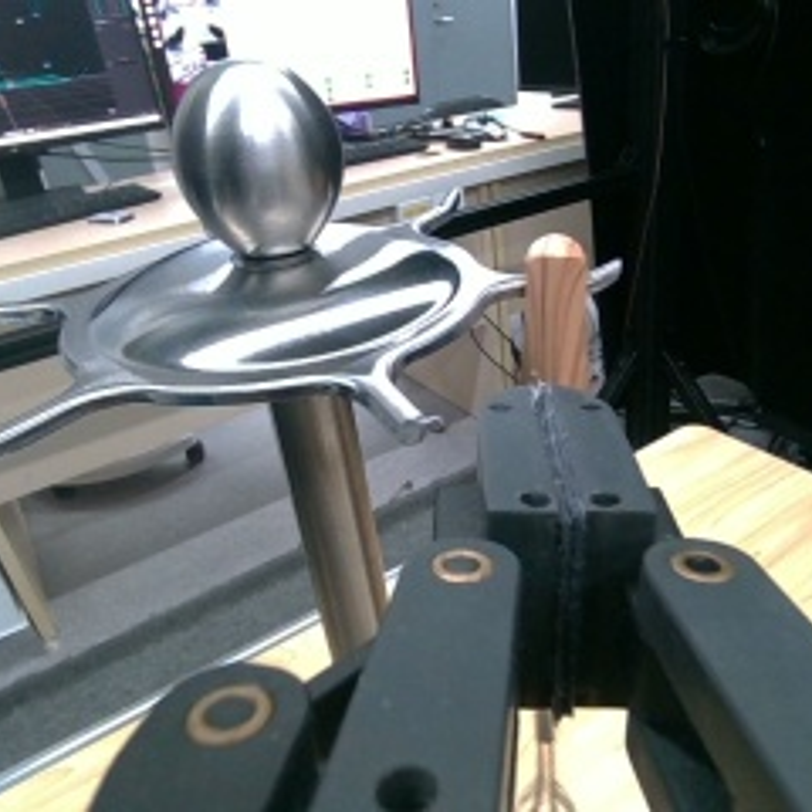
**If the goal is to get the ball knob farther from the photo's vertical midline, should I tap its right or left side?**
right

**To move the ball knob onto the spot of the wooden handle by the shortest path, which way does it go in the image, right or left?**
right

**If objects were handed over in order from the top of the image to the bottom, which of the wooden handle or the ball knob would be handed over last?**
the wooden handle

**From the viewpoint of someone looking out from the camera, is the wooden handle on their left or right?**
right

